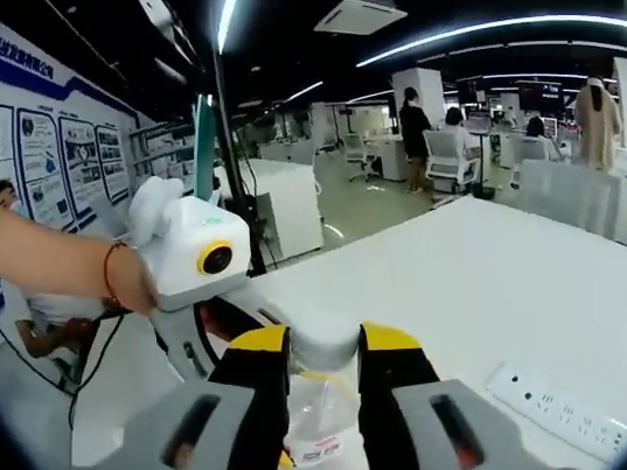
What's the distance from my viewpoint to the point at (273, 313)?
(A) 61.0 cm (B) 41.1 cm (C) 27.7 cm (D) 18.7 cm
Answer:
D
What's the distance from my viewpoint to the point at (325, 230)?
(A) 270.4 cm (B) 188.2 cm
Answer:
A
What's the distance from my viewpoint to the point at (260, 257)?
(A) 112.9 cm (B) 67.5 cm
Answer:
B
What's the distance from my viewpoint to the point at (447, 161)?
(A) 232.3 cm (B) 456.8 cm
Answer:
A
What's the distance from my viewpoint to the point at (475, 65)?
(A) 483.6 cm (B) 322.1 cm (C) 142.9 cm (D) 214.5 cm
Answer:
B
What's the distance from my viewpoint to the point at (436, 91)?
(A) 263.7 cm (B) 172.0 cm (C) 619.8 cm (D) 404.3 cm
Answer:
D
